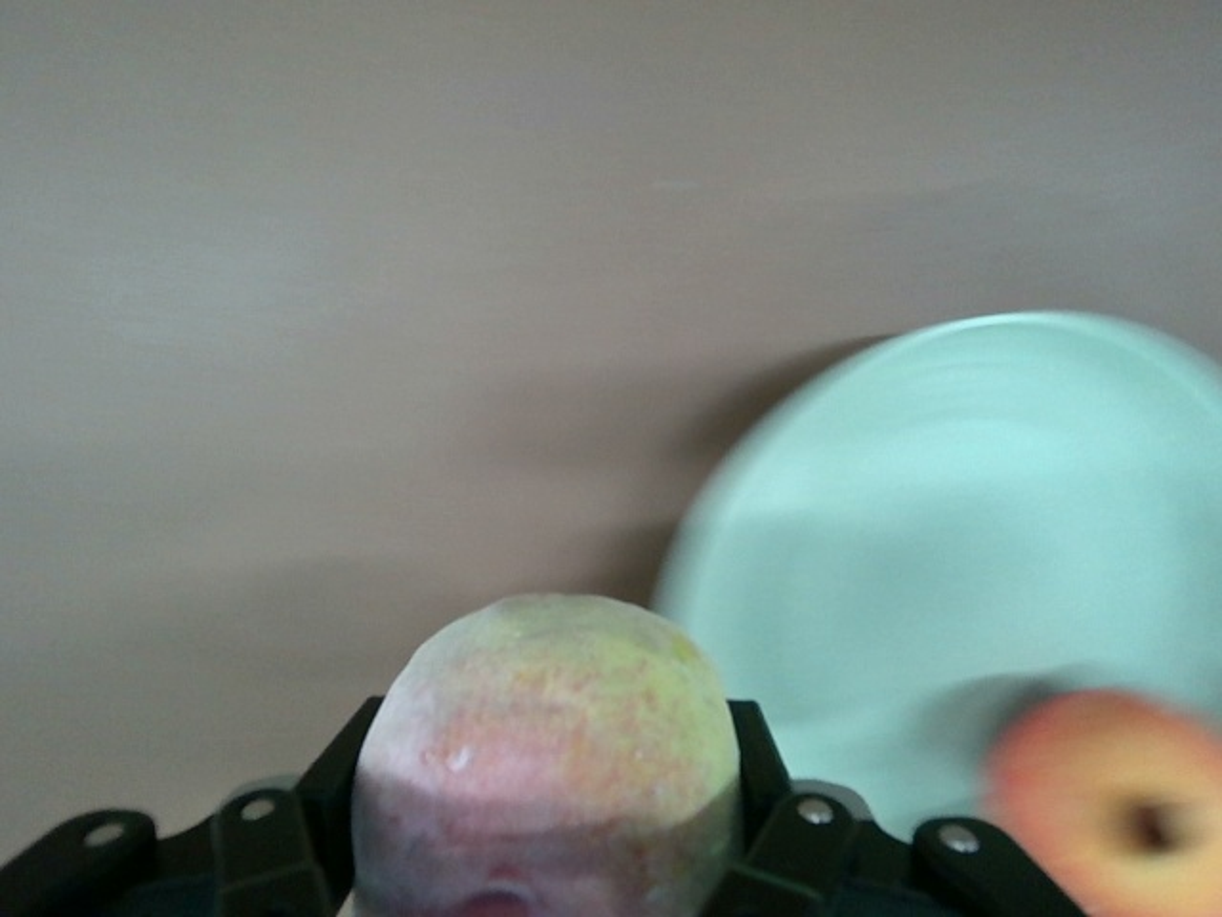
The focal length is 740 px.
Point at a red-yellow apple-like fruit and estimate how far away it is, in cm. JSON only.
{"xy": [548, 763], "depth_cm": 10.1}
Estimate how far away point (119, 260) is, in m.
0.236
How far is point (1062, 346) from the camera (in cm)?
25.1
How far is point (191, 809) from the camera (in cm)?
26.4
